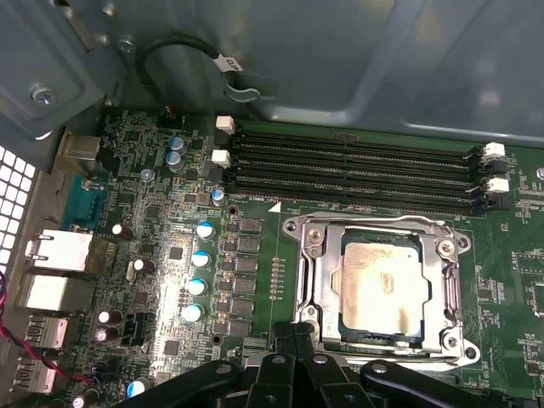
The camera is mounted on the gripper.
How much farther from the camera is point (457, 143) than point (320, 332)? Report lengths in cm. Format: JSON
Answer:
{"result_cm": 4}
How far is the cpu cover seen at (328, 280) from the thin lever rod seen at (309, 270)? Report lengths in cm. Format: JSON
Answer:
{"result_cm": 1}
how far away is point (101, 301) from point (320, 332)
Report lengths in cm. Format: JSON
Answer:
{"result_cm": 11}
